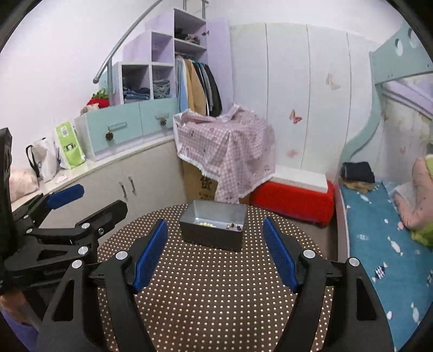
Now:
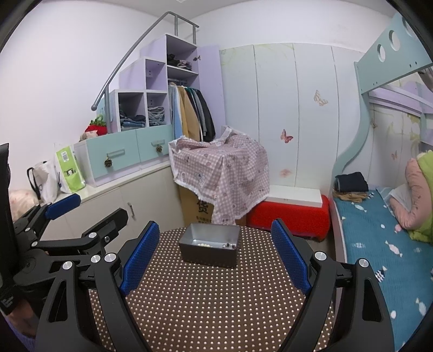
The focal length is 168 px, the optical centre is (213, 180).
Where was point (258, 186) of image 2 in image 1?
[264, 165]
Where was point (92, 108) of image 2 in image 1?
[94, 81]
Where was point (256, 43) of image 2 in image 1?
[269, 22]
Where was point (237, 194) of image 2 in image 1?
[242, 171]
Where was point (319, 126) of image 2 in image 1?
[329, 110]
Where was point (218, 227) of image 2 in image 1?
[222, 205]
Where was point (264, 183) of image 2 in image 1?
[270, 162]
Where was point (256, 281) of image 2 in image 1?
[262, 268]
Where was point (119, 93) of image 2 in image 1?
[123, 66]
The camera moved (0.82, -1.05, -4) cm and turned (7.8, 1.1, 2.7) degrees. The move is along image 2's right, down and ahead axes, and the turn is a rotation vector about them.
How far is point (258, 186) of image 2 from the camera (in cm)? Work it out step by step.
Match in image 1: (264, 165)
Lens distortion: small
With the camera's turn undone = (264, 165) rotated by (-7.8, -1.1, -2.7) degrees = (260, 186)
Disparity in x = 260 - 258 = 2 px, too small to triangulate
Depth by eye ≈ 143.7 cm
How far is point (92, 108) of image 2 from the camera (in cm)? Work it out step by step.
Match in image 1: (94, 81)
Lens distortion: too large to triangulate
Depth by eye ≈ 75.8 cm
